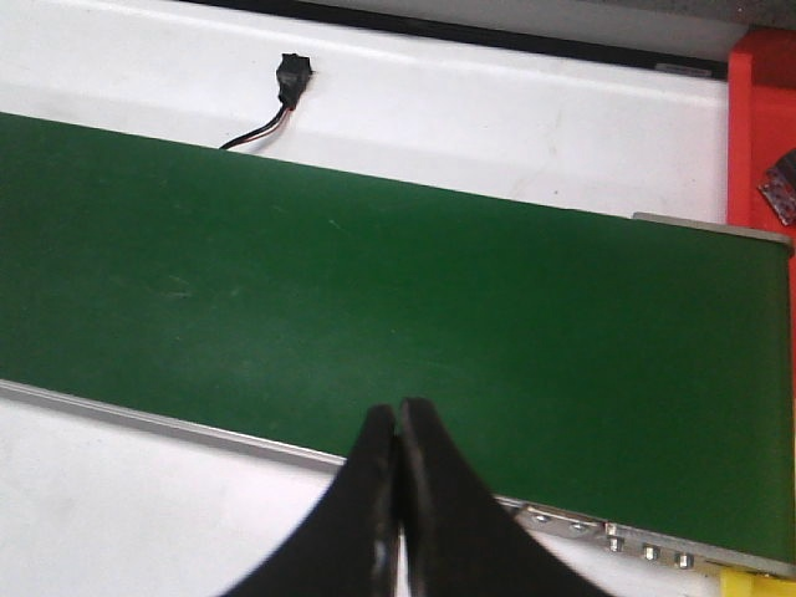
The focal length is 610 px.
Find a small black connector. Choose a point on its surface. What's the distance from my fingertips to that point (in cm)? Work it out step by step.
Where the fingertips would meet: at (409, 452), depth ~ 11.7 cm
Small black connector: at (294, 74), depth ~ 43.8 cm
Forward = object depth - fingertip depth = 43.8 - 11.7 = 32.1 cm
Right of the fingertips ~ -7.4 cm
Down from the fingertips ~ -18.2 cm
Distance = sqrt(forward**2 + right**2 + down**2) = sqrt(32.1**2 + (-7.4)**2 + (-18.2)**2) = 37.6 cm
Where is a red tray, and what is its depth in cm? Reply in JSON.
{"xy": [764, 56], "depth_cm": 40.7}
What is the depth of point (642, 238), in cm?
30.8
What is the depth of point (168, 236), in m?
0.320
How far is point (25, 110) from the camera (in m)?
0.452
